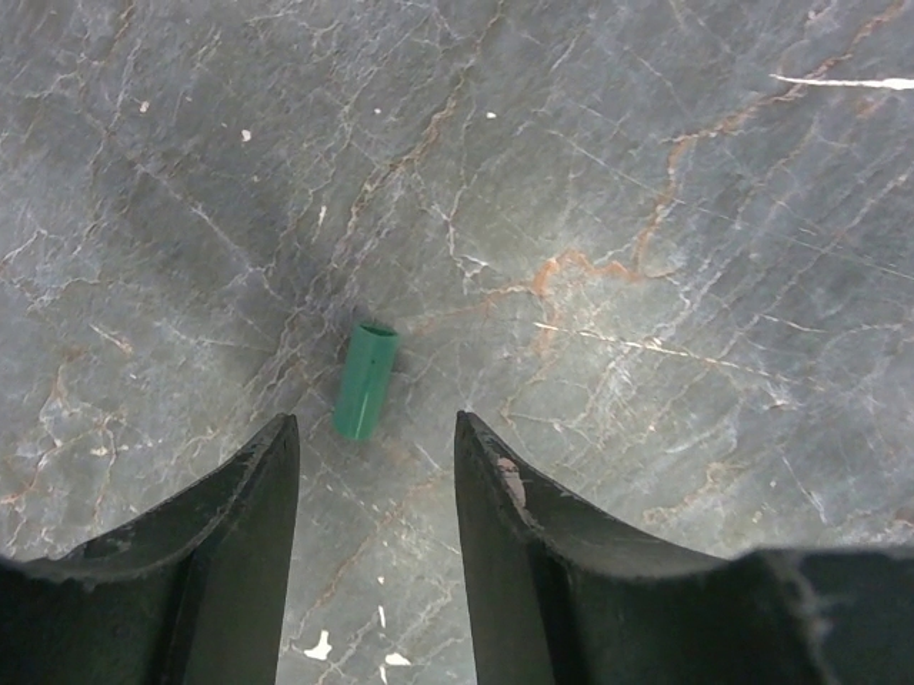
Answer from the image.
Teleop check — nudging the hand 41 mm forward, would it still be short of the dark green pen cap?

No.

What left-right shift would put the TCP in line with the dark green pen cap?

1 mm left.

